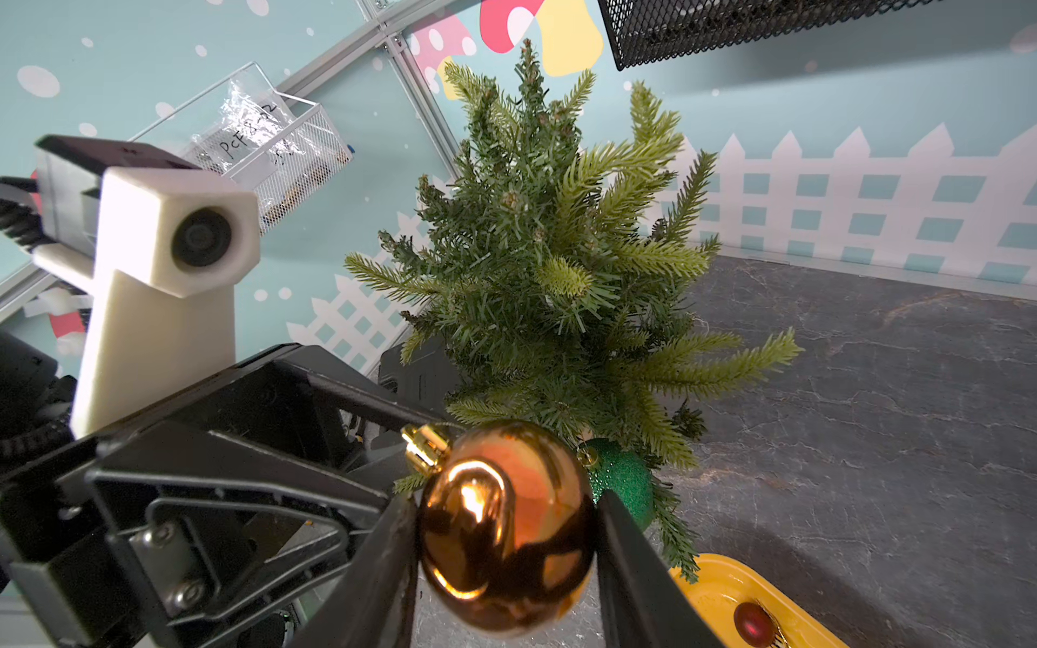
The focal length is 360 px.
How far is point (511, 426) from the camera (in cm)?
8.7
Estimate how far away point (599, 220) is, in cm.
19.8
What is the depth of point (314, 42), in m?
0.610
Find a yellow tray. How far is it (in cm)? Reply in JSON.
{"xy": [729, 584], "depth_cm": 31.8}
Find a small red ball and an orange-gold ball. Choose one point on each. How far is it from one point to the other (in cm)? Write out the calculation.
Small red ball: pixel (754, 624), depth ≈ 29.8 cm
Orange-gold ball: pixel (505, 518), depth ≈ 7.2 cm
Offset across the image ≈ 28.5 cm
Depth offset = 29.8 - 7.2 = 22.6 cm
Straight-line distance = √(offset across the image² + depth offset²) = √(28.5² + 22.6²) = 36.4 cm
